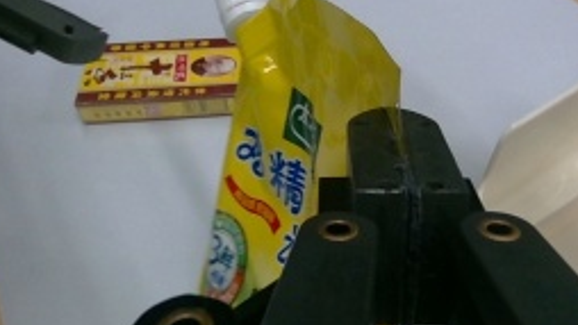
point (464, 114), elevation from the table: 0 cm
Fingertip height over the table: 19 cm
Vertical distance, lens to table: 28 cm
